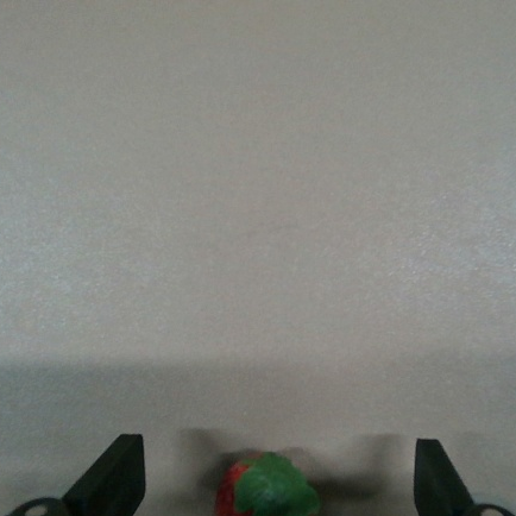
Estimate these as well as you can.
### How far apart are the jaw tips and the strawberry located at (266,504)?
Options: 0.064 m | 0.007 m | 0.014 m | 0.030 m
0.030 m

